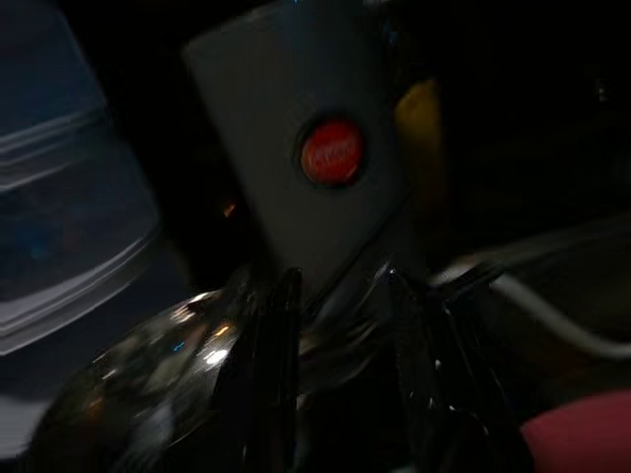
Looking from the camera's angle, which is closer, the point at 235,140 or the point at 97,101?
the point at 235,140

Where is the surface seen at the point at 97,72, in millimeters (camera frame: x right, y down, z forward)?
(-197, -148, 347)

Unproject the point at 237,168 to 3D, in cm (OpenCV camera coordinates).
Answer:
(-5.4, -4.7, 26.8)

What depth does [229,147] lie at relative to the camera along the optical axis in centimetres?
26.0

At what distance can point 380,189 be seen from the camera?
266 millimetres

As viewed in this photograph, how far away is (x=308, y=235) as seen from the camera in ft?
0.89

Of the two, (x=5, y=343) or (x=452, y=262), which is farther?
(x=452, y=262)

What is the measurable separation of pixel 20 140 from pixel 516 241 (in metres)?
0.45

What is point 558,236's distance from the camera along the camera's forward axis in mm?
415

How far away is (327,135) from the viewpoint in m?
0.24

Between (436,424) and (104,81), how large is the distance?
0.40 metres

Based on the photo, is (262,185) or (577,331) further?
(577,331)

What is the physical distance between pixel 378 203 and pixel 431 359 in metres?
0.20

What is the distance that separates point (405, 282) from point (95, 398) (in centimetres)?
24.2

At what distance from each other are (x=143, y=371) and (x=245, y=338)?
0.22 metres

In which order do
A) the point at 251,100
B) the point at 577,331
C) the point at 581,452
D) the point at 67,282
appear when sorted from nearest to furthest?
the point at 581,452
the point at 251,100
the point at 67,282
the point at 577,331

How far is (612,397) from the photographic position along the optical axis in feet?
0.61

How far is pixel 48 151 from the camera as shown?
28.9 cm

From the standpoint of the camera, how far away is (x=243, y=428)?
0.06m

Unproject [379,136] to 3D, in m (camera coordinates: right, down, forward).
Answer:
(0.041, -0.066, 0.256)

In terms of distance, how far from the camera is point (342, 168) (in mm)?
249

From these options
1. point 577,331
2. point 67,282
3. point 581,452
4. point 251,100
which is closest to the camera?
point 581,452

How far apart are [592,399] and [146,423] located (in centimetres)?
24.8
